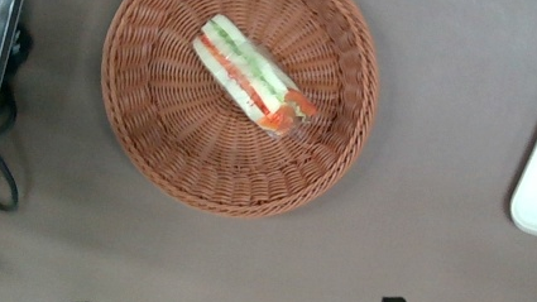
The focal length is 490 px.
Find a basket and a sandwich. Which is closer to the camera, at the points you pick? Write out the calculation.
Basket: at (164, 151), depth ~ 56.7 cm
Sandwich: at (253, 75), depth ~ 46.6 cm
Compare the depths: 46.6 < 56.7
Answer: sandwich
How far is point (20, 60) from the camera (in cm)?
56.3
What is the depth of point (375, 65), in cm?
51.0
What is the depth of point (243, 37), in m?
0.50
